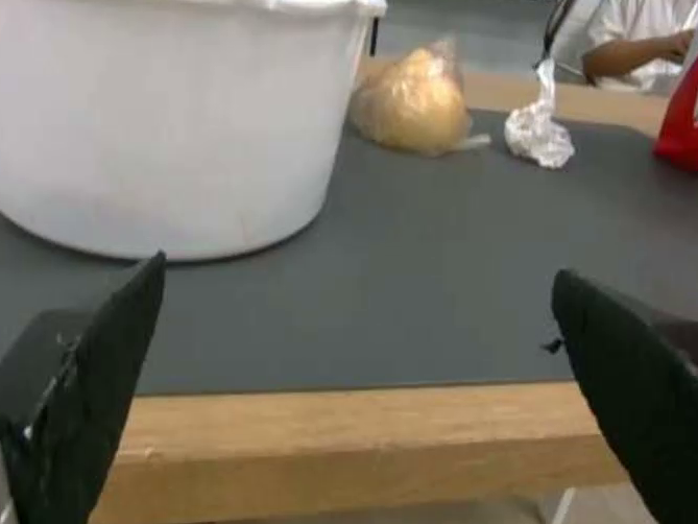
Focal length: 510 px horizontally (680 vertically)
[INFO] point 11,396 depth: 8 cm
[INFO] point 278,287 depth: 23 cm
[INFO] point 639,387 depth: 10 cm
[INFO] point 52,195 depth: 20 cm
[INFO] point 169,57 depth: 18 cm
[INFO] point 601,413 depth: 11 cm
